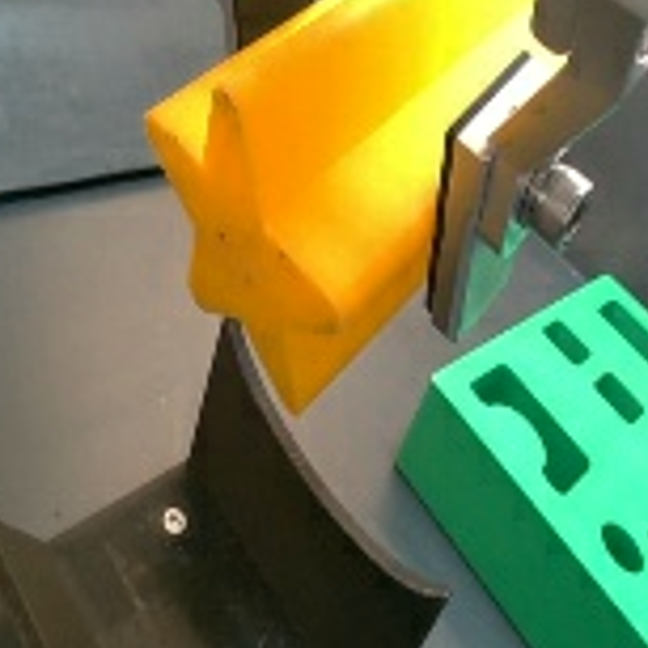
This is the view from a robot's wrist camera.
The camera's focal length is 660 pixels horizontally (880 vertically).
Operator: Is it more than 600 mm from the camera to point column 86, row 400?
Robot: No
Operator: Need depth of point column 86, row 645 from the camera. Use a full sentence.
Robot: Point column 86, row 645 has a depth from the camera of 231 mm.
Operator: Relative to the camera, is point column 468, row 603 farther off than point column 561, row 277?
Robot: No
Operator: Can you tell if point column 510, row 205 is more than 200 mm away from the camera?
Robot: No
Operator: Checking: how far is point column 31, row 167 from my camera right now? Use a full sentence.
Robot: The camera is separated from point column 31, row 167 by 381 mm.
